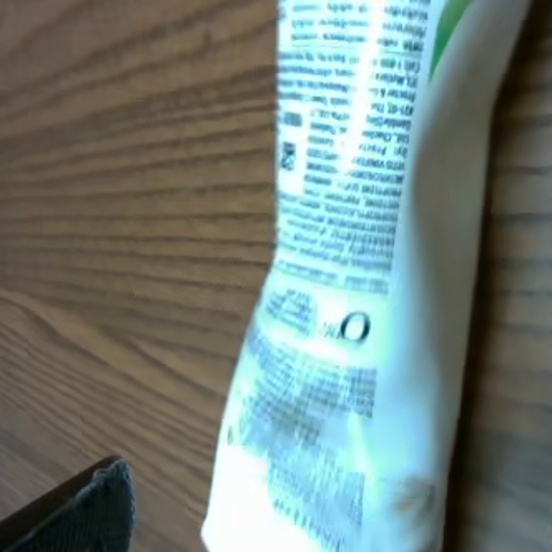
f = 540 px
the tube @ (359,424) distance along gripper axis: 0.019 meters
